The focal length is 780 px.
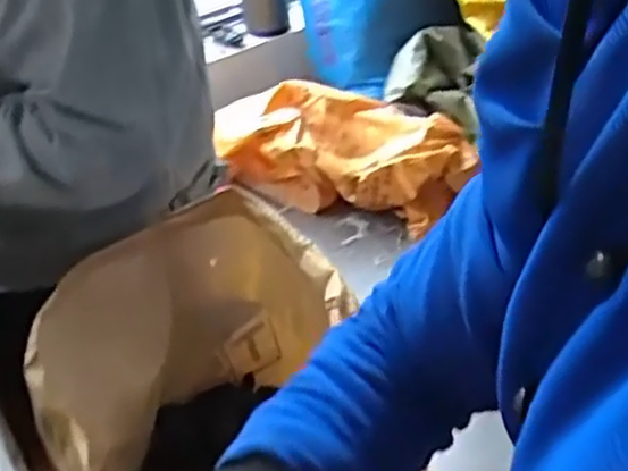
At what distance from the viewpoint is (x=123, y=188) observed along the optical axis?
0.668m

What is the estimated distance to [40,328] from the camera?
624mm

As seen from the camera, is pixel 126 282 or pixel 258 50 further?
pixel 258 50

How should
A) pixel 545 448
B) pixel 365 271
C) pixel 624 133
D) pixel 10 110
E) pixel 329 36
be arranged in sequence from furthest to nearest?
pixel 329 36 → pixel 365 271 → pixel 10 110 → pixel 545 448 → pixel 624 133

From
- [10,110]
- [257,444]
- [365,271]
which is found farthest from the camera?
[365,271]

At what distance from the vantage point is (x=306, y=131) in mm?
1794

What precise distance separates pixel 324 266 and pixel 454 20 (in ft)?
5.016

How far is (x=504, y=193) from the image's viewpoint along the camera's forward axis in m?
0.255

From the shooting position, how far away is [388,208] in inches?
72.04

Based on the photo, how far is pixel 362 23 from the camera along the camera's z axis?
199.2 centimetres

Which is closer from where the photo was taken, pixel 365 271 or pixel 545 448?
pixel 545 448

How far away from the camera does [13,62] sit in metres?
0.637

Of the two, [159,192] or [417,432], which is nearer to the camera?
[417,432]

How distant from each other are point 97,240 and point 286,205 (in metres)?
1.154

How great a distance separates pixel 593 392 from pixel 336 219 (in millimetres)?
1676

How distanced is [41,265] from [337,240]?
3.695 ft

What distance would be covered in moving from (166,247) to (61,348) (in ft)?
0.491

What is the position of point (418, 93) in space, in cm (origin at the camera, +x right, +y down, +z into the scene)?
(25.4, -34.5, 189.3)

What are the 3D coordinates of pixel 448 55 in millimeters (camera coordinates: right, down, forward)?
(346, -466, 2005)

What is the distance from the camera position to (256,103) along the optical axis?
74.43 inches

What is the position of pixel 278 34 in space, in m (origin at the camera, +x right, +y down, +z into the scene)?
(-0.102, -0.584, 2.276)

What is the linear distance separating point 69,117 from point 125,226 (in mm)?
194

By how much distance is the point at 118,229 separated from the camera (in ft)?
2.590
